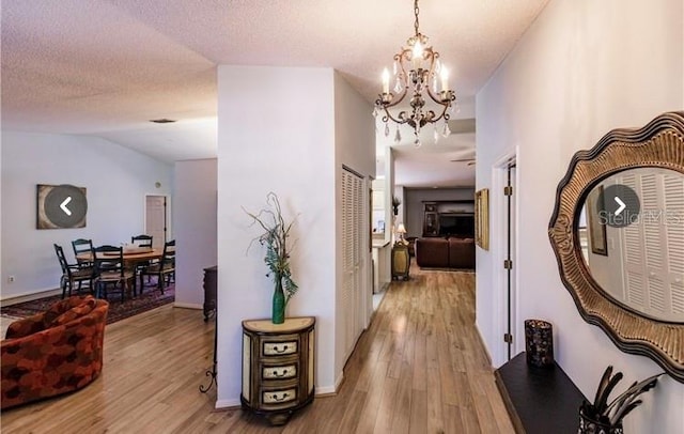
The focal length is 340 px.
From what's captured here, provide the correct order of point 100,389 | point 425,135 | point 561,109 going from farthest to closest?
point 425,135 > point 100,389 > point 561,109

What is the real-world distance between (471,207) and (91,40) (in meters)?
14.1

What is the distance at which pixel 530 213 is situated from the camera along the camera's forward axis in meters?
2.29

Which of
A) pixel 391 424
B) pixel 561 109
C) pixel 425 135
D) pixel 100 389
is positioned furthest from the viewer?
pixel 425 135

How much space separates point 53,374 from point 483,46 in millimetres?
4413

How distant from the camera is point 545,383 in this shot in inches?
66.1

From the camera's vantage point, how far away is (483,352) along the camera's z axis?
3.79 m

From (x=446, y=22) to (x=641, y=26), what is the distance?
4.26 feet

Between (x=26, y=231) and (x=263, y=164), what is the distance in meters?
6.14

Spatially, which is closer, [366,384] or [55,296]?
[366,384]

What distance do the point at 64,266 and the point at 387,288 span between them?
594 cm

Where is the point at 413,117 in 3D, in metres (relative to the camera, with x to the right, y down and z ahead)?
(0.39, -0.55, 1.89)

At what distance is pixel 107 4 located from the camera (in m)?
2.07

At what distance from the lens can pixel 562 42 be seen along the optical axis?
1.81 metres

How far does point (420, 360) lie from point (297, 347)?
1616mm

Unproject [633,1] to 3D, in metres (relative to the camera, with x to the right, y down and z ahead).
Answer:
(1.04, -0.77, 1.23)

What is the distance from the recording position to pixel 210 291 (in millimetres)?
4902

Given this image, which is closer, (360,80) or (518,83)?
(518,83)

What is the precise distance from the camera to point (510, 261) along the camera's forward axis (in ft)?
10.6

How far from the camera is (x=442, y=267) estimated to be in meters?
9.65

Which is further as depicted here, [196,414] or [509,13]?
[196,414]

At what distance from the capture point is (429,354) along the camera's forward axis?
380 centimetres

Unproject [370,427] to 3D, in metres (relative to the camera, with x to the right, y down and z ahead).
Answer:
(0.21, 1.54, 2.52)
